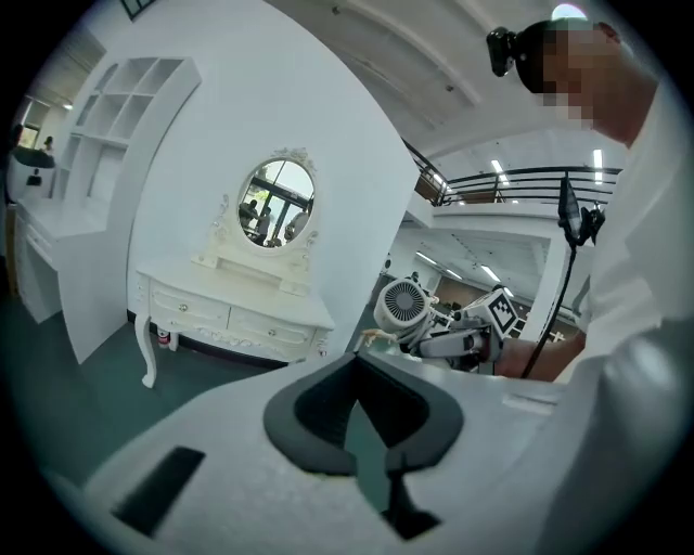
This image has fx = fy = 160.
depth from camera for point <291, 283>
37.9 inches

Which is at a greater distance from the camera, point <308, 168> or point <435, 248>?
point <435, 248>

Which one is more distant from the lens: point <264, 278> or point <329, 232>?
point <329, 232>

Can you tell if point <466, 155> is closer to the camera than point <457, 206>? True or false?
false

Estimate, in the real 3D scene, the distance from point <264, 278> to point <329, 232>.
20.4 inches

